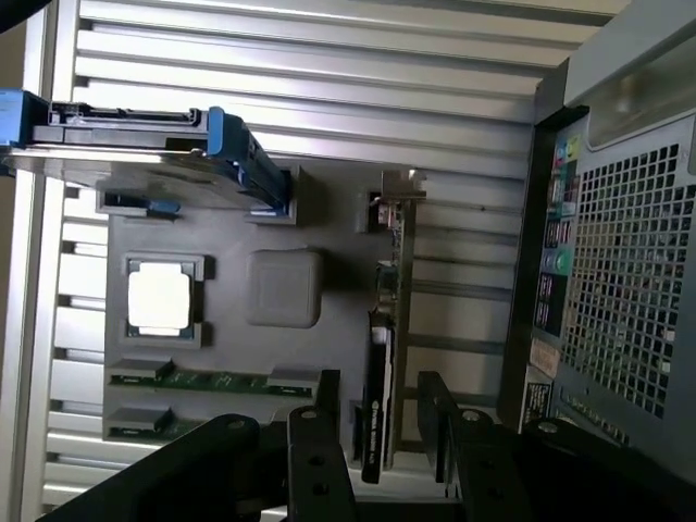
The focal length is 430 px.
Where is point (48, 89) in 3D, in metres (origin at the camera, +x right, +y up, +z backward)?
(-0.218, 0.129, -0.309)

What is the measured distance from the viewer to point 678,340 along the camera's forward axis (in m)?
0.162

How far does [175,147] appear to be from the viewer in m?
0.147

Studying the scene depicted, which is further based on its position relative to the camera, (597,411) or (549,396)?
(549,396)

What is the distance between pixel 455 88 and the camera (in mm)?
303

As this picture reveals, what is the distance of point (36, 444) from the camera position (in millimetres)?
321

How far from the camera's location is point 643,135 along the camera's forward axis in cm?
19.5

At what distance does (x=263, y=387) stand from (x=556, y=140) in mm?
256

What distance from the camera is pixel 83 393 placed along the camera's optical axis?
318 mm

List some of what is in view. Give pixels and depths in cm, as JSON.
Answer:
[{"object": "chip", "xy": [161, 299], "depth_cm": 29.0}, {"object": "gpu", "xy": [383, 327], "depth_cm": 23.0}, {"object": "tray", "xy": [338, 250], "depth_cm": 30.1}, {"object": "hard drive", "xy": [143, 135], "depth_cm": 14.7}, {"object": "memory modules", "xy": [208, 381], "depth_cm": 29.2}, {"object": "case", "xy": [620, 273], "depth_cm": 20.2}]

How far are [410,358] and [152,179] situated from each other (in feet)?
0.685

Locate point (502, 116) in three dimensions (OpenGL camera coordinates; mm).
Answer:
(111, 106, -303)

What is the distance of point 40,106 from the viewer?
0.489 ft

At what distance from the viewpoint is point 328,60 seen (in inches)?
11.98

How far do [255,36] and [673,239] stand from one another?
284mm

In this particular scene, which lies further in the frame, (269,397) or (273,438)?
(269,397)

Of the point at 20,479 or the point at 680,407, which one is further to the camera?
the point at 20,479

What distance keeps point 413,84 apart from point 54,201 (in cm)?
27.5
